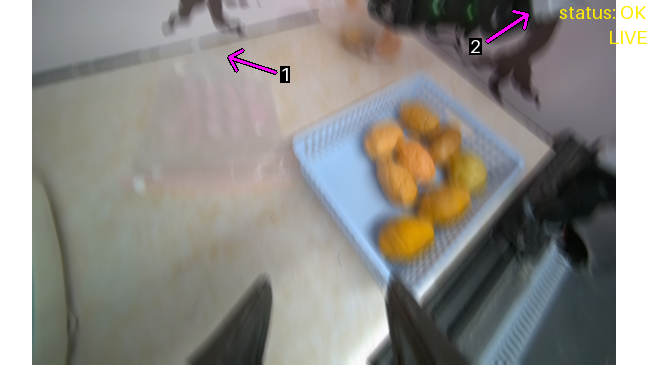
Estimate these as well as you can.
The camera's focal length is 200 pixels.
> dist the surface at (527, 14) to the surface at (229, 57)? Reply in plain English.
Roughly 56.7 cm in a straight line.
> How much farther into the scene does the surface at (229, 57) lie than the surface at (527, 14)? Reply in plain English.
21.3 cm, approximately.
